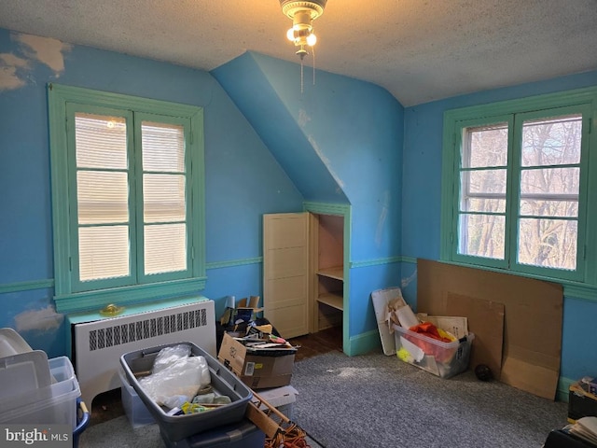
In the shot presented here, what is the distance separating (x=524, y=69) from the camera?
2.90m

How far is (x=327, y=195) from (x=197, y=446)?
7.81 ft

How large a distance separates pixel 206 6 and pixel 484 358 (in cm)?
330

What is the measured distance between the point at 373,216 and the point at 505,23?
1.91m

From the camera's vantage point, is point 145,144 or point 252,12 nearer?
point 252,12

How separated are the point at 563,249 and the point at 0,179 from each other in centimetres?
389

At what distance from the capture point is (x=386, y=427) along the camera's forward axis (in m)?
2.58

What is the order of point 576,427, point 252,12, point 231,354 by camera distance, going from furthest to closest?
1. point 231,354
2. point 252,12
3. point 576,427

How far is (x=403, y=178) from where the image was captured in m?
4.01

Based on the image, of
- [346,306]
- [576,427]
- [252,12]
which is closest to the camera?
[576,427]

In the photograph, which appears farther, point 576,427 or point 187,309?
point 187,309

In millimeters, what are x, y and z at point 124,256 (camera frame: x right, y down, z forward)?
(-1307, 242, 3041)

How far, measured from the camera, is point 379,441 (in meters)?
2.44

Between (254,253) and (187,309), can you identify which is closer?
(187,309)

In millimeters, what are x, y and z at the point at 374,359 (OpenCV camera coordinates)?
(683, 1219, 3637)

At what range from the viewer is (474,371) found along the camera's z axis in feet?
11.2

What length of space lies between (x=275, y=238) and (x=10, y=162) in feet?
6.95

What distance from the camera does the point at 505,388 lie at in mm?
3125

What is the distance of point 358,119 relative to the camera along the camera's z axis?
3600mm

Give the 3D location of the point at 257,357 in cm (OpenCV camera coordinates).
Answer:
(-26, 85, 258)

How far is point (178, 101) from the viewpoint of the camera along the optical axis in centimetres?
320

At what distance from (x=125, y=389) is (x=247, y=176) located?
1.93m

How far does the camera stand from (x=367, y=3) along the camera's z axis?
208 cm
